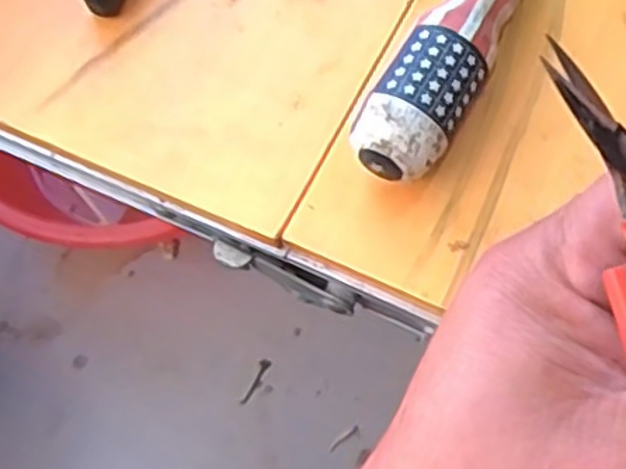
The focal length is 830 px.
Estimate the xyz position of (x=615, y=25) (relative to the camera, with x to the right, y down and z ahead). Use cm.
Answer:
(11.9, -8.2, 31.1)

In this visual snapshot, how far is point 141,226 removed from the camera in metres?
0.779

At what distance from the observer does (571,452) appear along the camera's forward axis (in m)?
0.151

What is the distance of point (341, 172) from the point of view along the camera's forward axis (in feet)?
0.988

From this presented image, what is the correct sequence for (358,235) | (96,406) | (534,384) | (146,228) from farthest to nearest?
(96,406) > (146,228) > (358,235) > (534,384)

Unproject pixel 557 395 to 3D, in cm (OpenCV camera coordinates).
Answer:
(4.7, 3.1, 15.6)

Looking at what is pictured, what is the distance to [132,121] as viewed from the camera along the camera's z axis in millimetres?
320

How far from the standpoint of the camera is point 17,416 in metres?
0.857

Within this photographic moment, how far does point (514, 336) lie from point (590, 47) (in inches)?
7.24

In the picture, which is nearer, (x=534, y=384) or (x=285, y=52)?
(x=534, y=384)

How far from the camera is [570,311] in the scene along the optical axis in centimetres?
16.2

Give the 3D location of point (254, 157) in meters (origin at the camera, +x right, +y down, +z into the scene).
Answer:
(-0.020, -0.028, 0.306)

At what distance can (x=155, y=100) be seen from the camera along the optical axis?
32.5 cm

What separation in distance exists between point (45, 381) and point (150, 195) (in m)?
0.598

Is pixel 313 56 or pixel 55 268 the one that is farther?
pixel 55 268

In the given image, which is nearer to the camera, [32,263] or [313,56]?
[313,56]

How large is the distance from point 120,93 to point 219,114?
0.040 metres

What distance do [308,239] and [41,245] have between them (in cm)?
66.2

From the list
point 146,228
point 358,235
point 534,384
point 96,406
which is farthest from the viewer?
point 96,406

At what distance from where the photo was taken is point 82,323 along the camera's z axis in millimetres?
882

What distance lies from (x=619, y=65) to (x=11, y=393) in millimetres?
721

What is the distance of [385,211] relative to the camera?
295 millimetres

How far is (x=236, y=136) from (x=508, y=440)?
185mm
